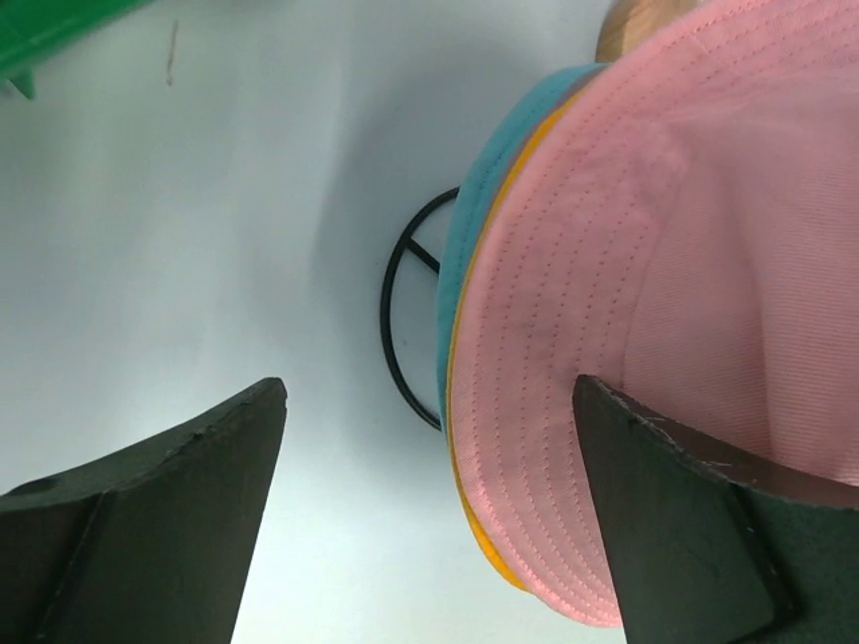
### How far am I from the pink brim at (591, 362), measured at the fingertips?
around 1.8 inches

